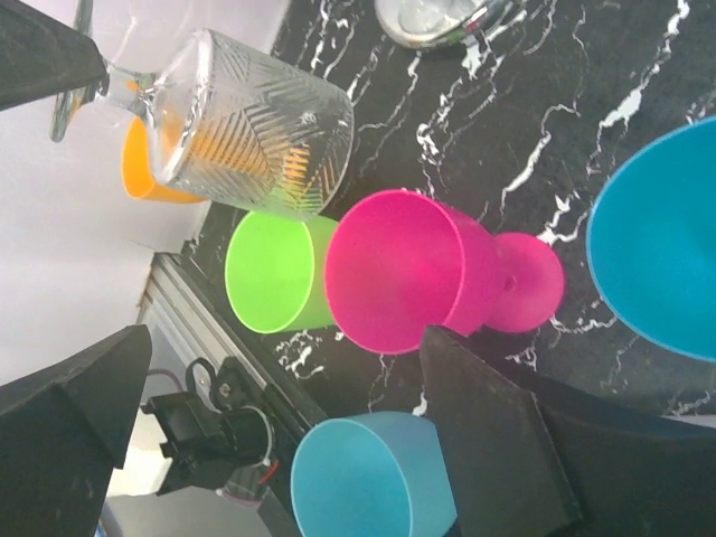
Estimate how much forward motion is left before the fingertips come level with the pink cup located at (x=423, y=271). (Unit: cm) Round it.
about 12cm
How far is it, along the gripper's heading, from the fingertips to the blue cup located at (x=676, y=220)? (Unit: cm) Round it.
about 7cm
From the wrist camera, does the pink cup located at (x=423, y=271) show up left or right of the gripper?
right
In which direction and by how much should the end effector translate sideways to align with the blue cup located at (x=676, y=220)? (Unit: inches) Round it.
right 7in
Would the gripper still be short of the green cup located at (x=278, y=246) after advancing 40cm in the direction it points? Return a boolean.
false
